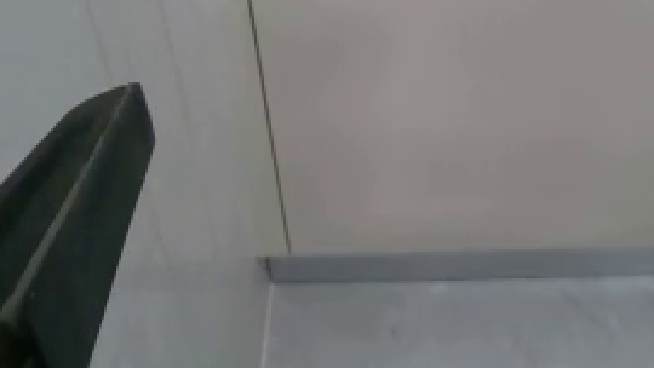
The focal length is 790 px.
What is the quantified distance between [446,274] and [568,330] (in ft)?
0.478

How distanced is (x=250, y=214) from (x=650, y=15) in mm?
395

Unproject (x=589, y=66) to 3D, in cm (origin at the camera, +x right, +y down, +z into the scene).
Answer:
(21.6, -9.7, 62.9)

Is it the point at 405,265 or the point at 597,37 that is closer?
the point at 597,37

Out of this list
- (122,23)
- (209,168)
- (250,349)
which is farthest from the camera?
(250,349)

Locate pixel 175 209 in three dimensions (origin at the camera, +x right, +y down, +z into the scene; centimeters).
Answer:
(-9.5, 1.5, 51.1)

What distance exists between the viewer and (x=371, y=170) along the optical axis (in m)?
0.711

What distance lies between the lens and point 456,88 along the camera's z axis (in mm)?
647

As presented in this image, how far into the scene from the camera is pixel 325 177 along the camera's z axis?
0.718m

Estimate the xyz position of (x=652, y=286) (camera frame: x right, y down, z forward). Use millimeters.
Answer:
(366, 116, 866)

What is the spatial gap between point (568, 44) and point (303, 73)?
0.700 ft

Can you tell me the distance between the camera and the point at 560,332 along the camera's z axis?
2.769 feet

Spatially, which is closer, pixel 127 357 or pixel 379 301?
pixel 127 357

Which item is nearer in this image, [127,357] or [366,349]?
[127,357]

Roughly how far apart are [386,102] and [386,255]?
0.193 m

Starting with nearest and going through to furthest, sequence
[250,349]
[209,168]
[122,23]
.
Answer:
[122,23] < [209,168] < [250,349]

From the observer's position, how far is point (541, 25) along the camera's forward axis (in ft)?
1.975

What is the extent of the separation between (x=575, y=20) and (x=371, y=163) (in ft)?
0.709

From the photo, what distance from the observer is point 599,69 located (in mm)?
631

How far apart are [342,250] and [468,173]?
156mm

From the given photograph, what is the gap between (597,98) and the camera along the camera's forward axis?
652 mm

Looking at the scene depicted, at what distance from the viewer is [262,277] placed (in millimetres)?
847

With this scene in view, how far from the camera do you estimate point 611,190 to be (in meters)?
0.730
